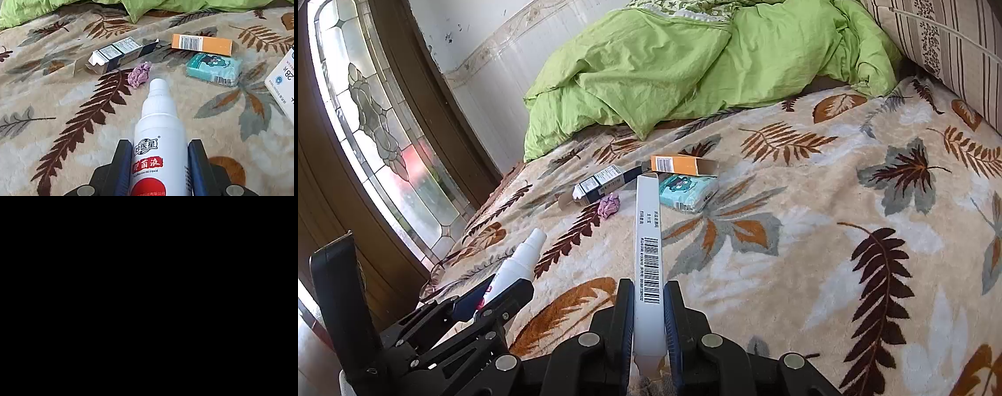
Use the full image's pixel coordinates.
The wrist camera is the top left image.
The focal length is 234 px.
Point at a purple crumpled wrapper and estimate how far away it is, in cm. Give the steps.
Pixel: (141, 74)
Opposite edges: (129, 84), (151, 66)
Span in pixels = sqrt((151 - 129)^2 + (84 - 66)^2) = 28 px
Actual span ≈ 3.9 cm
Depth = focal length * actual span / span in pixels = 234 * 3.9 / 28 = 32.6 cm
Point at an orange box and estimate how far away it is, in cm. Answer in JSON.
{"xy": [201, 44], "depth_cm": 35.3}
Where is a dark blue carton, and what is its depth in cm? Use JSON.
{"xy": [120, 57], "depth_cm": 35.2}
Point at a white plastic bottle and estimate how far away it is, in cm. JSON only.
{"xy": [160, 160], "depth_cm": 10.0}
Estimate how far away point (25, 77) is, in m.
0.363
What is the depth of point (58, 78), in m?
0.341
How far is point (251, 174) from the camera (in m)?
0.194
